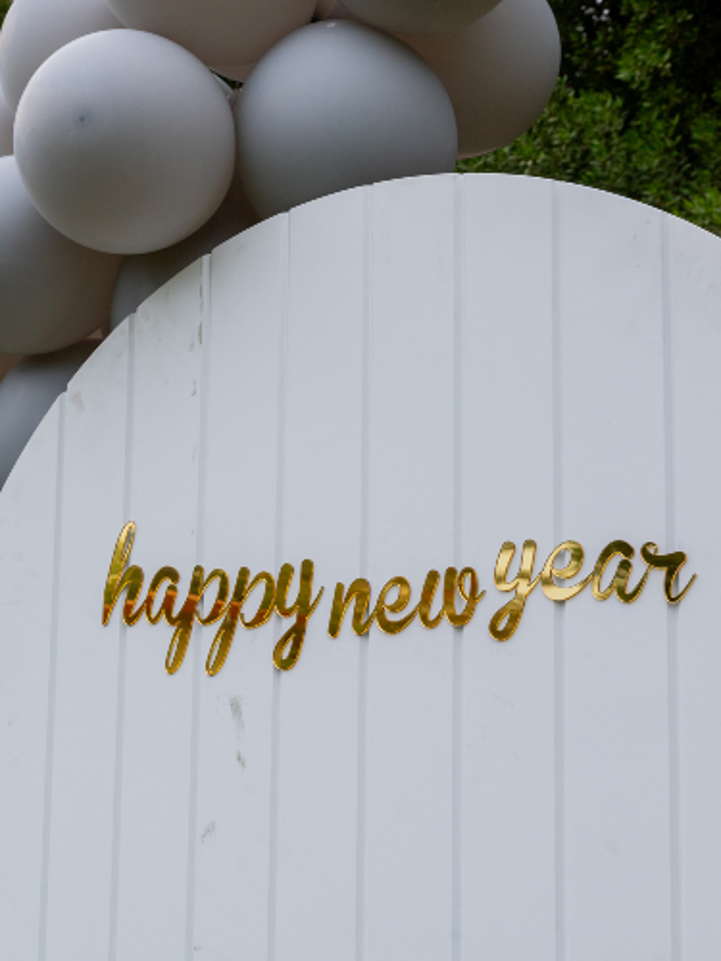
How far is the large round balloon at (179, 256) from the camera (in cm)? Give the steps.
Edges: (110, 326), (253, 218)
Real size ≈ 26.5 cm
Size in the image = sqrt((253 - 110)^2 + (326 - 218)^2) = 179 px
Focal length ≈ 1100 px
Depth = focal length * real size / size in the image = 1100 * 26.5 / 179 = 162.8 cm
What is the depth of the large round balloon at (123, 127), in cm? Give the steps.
Edges: (123, 28), (123, 254)
Real size ≈ 29.3 cm
Size in the image = 254 - 28 = 226 px
Depth = focal length * real size / size in the image = 1100 * 29.3 / 226 = 142.6 cm
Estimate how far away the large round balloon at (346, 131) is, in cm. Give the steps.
Edges: (237, 161), (453, 108)
Real size ≈ 29.5 cm
Size in the image = sqrt((453 - 237)^2 + (161 - 108)^2) = 222 px
Depth = focal length * real size / size in the image = 1100 * 29.5 / 222 = 146.2 cm
